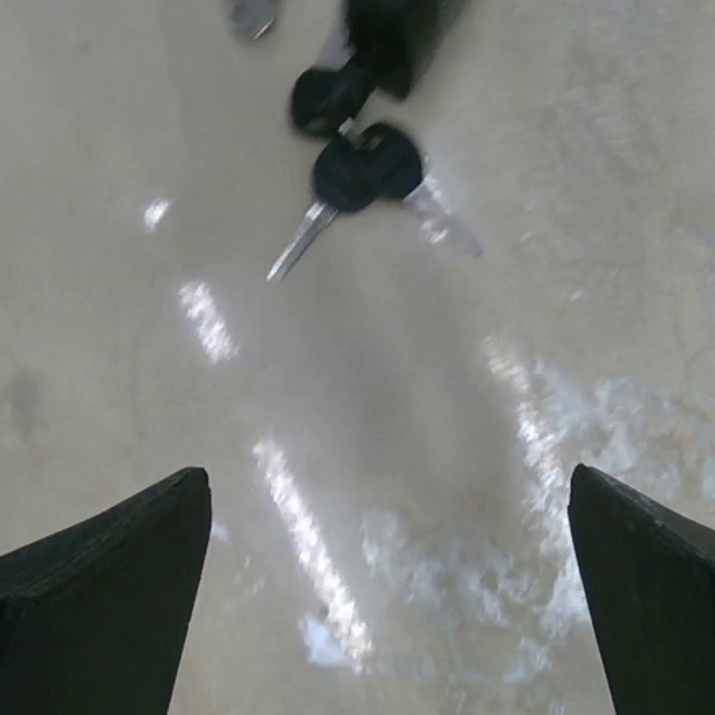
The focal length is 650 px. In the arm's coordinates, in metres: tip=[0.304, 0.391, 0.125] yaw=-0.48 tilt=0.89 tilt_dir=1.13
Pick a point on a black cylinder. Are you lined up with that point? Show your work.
Black cylinder: pixel (399, 33)
Going straight down, the gripper lands at: (404, 450)
Error right in the image ≈ 0.000 m
Error up in the image ≈ 0.145 m
Image right, in the arm's axes = (cos(yaw), sin(yaw)) = (cos(-0.48), sin(-0.48)) = (0.887, -0.462)
Image up, in the arm's axes = (-sin(yaw), cos(yaw)) = (0.462, 0.887)
Move = error right × image right + error up × image up = 0.000 × (0.887, -0.462) + 0.145 × (0.462, 0.887) = (0.067, 0.129) m
Target = tip + move = (0.304, 0.391) + (0.067, 0.129) = (0.371, 0.520) m
Distance to move = √(0.067² + 0.129²) = 0.145 m
Lined up (within 0.02 m)? 0.145 ≥ 0.02, so no
